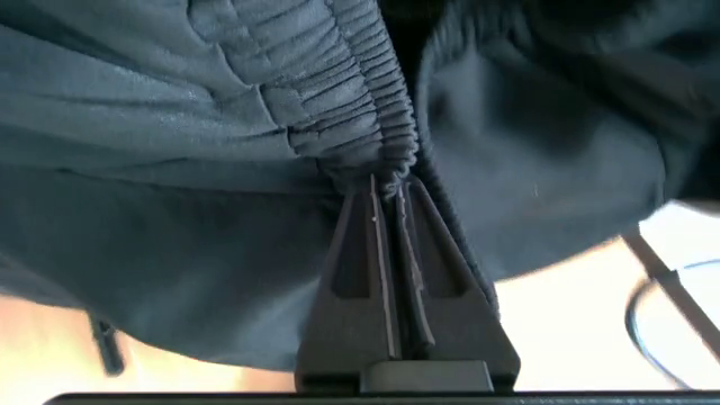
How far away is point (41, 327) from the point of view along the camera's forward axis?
3.401ft

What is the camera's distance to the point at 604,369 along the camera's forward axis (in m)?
1.148

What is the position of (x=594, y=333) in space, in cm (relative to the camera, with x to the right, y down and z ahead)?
(78.3, 43.4, 119.7)

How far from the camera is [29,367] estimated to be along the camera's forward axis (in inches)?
39.03

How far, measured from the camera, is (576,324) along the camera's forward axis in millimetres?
1207

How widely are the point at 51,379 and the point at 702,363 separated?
1932 millimetres

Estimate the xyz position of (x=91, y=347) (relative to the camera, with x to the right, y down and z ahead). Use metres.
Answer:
(-0.739, 0.409, 1.027)

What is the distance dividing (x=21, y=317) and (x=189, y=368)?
1.653 ft

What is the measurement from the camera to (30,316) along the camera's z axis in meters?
1.047

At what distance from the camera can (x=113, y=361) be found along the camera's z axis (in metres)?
1.010

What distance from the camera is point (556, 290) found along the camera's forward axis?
1254 mm

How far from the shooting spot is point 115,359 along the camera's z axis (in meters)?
1.015

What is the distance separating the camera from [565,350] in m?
1.166

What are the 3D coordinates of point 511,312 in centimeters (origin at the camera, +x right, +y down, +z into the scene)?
(50.9, 36.3, 120.1)

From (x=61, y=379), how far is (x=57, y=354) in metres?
0.068
